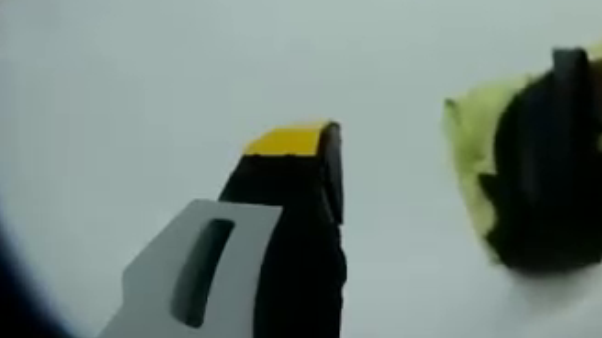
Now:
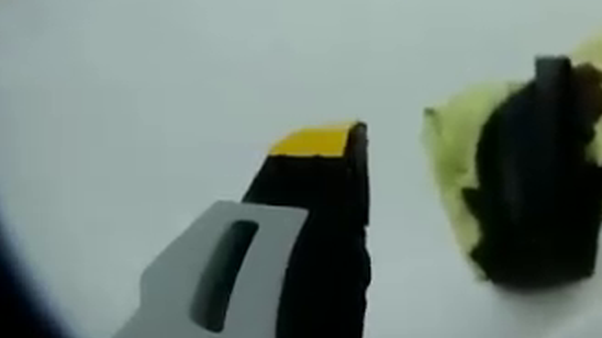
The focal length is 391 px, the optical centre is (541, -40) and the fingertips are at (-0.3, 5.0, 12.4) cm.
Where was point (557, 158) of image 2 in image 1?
[572, 148]
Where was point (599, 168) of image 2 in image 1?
out of view
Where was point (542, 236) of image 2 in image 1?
[555, 222]
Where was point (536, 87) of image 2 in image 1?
[553, 78]
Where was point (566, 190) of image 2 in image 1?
[580, 178]
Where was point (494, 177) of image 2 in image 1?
[513, 165]
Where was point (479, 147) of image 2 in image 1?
[497, 136]
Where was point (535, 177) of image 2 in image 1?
[550, 162]
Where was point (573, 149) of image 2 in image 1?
[587, 139]
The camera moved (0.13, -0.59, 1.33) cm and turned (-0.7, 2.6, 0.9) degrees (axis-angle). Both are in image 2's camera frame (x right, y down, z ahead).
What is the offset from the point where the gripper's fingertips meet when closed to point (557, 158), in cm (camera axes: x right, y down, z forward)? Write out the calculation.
In image 1: (572, 148)
Lens distortion: too large to triangulate
Depth ≈ 18.8 cm
Right of the camera ≈ 0.8 cm
Down from the camera ≈ 10.5 cm
Offset = (right, down, depth) − fingertips = (0.8, 10.5, 18.8) − (-0.3, 5.0, 12.4) = (1.1, 5.5, 6.4) cm
Between the fingers? no
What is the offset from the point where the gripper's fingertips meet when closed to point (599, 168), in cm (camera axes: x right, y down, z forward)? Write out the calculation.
In image 1: out of view, so can't triangulate
Depth ≈ 21.8 cm
Right of the camera ≈ 3.6 cm
Down from the camera ≈ 13.0 cm
Offset = (right, down, depth) − fingertips = (3.6, 13.0, 21.8) − (-0.3, 5.0, 12.4) = (3.9, 8.0, 9.4) cm
Between the fingers? no
